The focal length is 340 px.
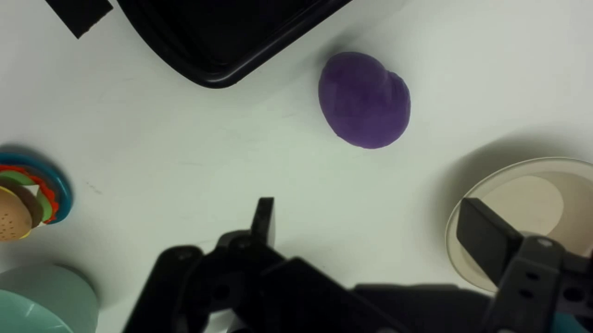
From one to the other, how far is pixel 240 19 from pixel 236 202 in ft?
0.627

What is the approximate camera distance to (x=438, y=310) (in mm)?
88

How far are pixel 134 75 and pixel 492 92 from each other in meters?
0.338

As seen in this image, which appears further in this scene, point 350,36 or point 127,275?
point 127,275

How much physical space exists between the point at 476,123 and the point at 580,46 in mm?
98

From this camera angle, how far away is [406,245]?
388mm

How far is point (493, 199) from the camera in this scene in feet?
1.128

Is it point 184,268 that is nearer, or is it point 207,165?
point 184,268

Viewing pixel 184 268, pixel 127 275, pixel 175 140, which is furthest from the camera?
pixel 127 275

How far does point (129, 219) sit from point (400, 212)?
31.8 centimetres

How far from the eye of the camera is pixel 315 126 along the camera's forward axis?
33.7 cm

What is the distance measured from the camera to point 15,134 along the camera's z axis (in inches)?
14.73

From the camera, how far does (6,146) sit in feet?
1.249

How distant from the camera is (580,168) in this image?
293mm

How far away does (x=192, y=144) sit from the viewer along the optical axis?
0.359m

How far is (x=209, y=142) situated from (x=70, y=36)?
161 millimetres

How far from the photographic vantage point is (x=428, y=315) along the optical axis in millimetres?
86

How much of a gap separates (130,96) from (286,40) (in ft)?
0.569

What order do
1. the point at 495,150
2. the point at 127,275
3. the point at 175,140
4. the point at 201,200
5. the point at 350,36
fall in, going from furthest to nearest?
the point at 127,275 > the point at 201,200 > the point at 175,140 > the point at 495,150 > the point at 350,36

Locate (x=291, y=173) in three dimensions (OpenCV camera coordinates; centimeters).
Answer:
(-0.8, 0.5, 36.2)

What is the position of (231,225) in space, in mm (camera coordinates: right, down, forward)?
(-79, 67, 399)

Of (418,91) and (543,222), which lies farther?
(543,222)

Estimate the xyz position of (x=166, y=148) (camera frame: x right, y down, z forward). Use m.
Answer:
(-0.142, -0.021, 0.364)
